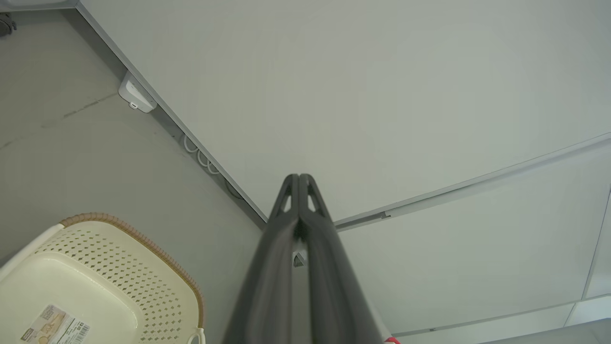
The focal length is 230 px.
nearer the camera, pixel (431, 131) or pixel (155, 289)	Pixel (155, 289).
deeper object, pixel (491, 263) vs pixel (379, 153)	Pixel (491, 263).
3D distance between pixel (481, 293) and pixel (123, 69)	70 inches.
